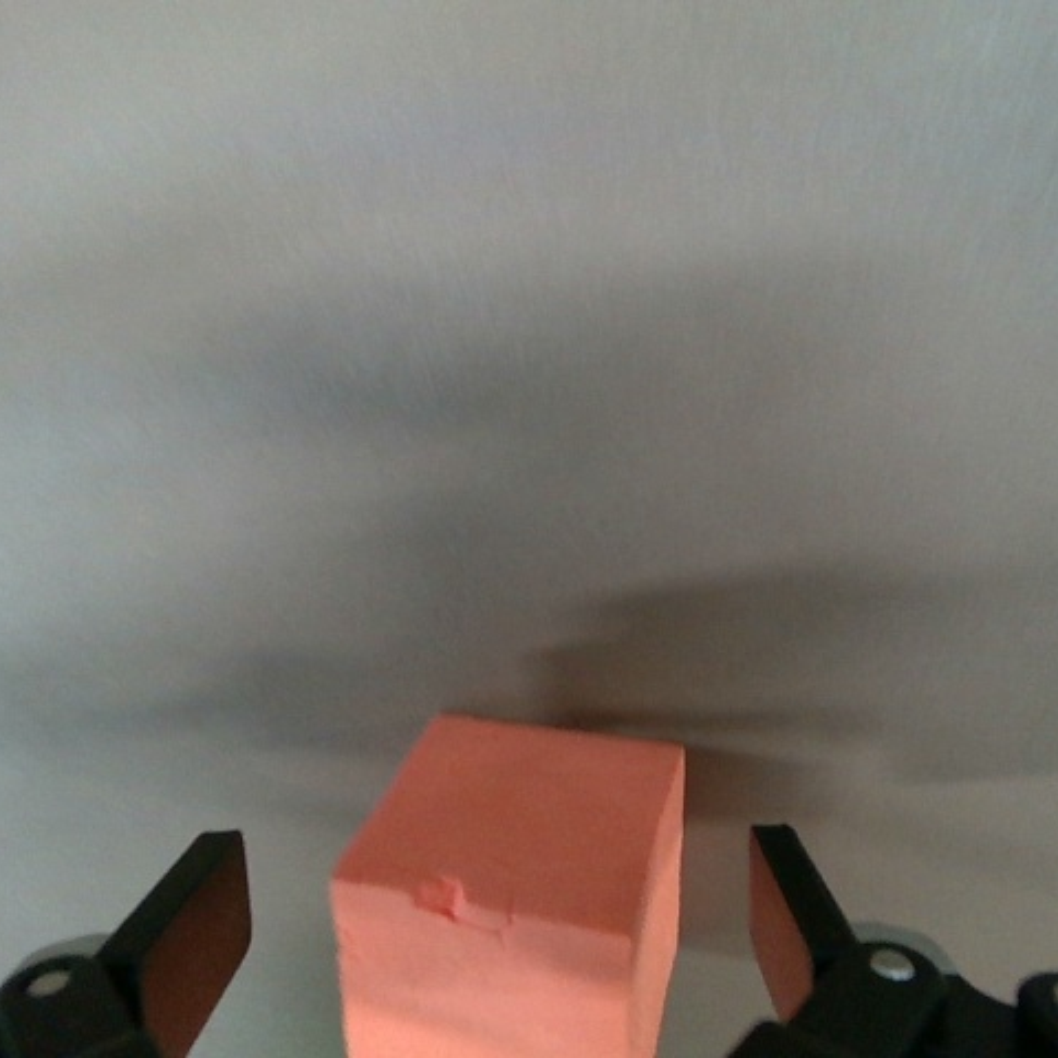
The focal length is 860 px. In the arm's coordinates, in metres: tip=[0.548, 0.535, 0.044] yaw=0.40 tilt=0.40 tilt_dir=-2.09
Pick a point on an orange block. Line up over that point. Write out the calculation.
Orange block: pixel (508, 904)
Spot straight below the gripper: (500, 842)
Error right in the image ≈ 0.009 m
Error up in the image ≈ 0.006 m, ignoring height (the point only appears below the landing spot because of the viewpoint)
Image right, in the arm's axes = (cos(yaw), sin(yaw)) = (cos(0.40), sin(0.40)) = (0.921, 0.389)
Image up, in the arm's axes = (-sin(yaw), cos(yaw)) = (-0.389, 0.921)
Move = error right × image right + error up × image up = 0.009 × (0.921, 0.389) + 0.006 × (-0.389, 0.921) = (0.006, 0.009) m
Goal = tip + move = (0.548, 0.535) + (0.006, 0.009) = (0.554, 0.544) m
Distance to move = √(0.006² + 0.009²) = 0.011 m
Lined up before the move (within 0.02 m)? 0.011 < 0.02, so yes
